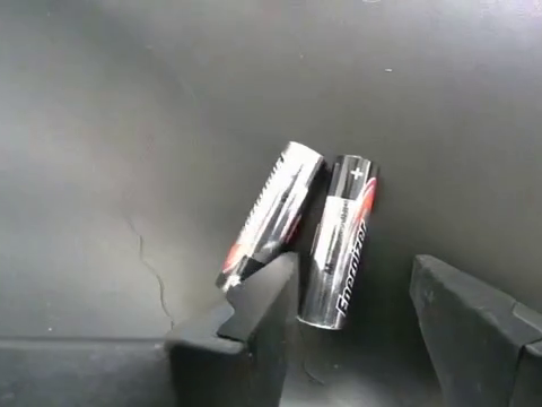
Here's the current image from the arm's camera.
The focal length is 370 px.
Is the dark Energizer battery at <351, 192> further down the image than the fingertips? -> no
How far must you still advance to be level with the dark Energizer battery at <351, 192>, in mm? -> around 8 mm
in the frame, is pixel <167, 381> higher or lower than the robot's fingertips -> lower
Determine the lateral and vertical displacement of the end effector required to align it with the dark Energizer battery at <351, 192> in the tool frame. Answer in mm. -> 1 mm left, 23 mm up
